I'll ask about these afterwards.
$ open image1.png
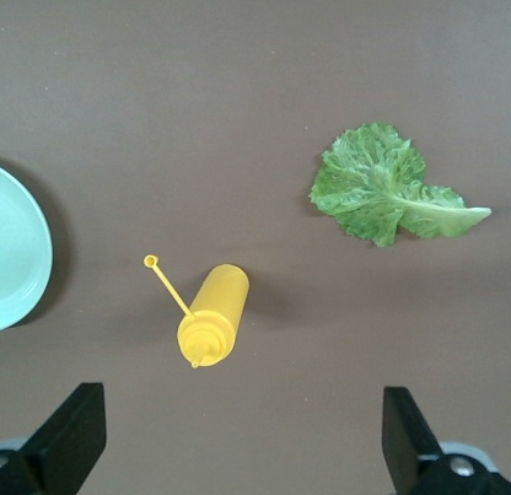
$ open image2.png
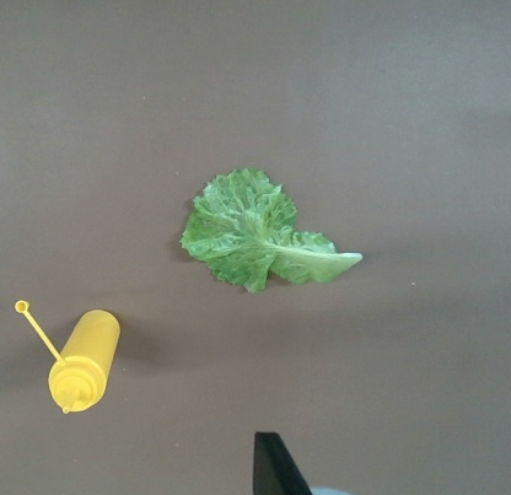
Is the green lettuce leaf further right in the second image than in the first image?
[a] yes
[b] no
[b]
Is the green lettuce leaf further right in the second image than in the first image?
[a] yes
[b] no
[b]
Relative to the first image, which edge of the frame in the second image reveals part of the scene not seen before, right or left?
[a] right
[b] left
[a]
